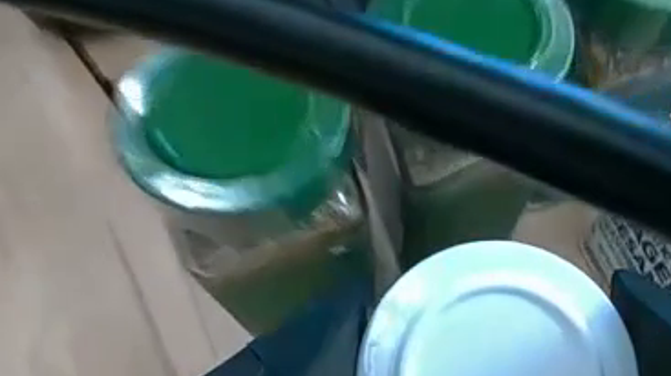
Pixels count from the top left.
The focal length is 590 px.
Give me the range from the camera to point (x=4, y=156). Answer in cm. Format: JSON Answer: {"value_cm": 29.8}
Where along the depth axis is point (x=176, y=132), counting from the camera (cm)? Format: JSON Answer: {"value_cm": 11.4}
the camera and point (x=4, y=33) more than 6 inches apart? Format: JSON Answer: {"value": true}
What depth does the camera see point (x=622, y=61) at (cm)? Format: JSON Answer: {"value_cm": 13.9}
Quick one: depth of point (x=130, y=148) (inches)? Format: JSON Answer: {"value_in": 4.4}
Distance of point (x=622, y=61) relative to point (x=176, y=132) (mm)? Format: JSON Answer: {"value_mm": 105}
